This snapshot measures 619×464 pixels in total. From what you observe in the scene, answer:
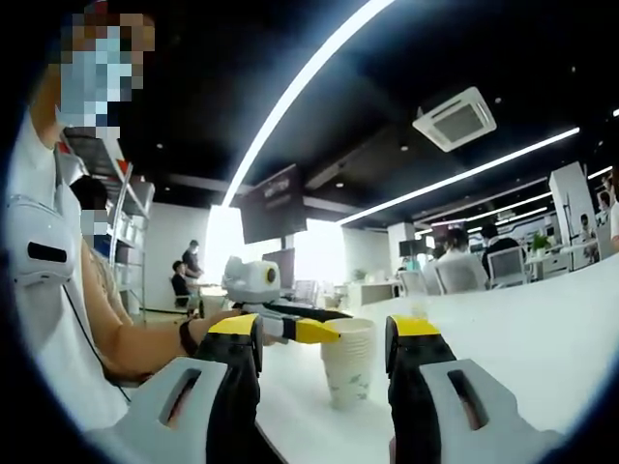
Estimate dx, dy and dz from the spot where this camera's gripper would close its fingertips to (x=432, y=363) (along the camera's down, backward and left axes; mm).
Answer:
(0, 68, -34)

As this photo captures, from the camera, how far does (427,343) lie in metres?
0.073

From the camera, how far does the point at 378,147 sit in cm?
341.6

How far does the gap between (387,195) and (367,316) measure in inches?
193.69

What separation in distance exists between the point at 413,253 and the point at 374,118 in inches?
140.80

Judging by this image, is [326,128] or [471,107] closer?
[471,107]

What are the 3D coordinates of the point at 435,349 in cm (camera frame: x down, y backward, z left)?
(5.4, -6.7, -5.1)

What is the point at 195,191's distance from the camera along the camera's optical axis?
14.063 feet

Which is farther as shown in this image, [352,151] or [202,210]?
[202,210]

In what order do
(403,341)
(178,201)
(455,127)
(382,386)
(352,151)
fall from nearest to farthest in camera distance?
(403,341) < (382,386) < (455,127) < (352,151) < (178,201)

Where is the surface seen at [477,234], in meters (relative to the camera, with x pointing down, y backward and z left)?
(0.284, -5.382, -5.235)

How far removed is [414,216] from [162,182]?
7515 mm

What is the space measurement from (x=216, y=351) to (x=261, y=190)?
127.2 centimetres

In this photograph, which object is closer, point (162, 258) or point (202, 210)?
point (162, 258)

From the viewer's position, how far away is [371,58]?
173.2 cm

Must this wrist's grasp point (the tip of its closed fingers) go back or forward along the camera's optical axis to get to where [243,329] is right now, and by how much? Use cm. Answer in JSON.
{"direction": "back", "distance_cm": 3.6}

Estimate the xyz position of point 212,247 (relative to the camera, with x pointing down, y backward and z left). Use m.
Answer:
(0.548, -4.572, 2.683)

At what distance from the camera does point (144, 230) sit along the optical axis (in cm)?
260.7

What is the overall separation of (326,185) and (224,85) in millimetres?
3291

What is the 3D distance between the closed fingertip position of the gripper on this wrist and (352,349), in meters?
0.112

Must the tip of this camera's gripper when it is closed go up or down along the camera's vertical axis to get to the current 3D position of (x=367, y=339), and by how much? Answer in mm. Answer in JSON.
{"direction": "down", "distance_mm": 75}

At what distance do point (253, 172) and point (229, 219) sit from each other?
1.689 m

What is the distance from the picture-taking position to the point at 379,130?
296.2cm

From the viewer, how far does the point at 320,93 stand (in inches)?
90.30

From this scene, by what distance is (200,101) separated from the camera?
80.22 inches

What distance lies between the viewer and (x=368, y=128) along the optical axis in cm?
294.6

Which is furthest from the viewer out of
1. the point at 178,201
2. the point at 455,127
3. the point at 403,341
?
the point at 178,201
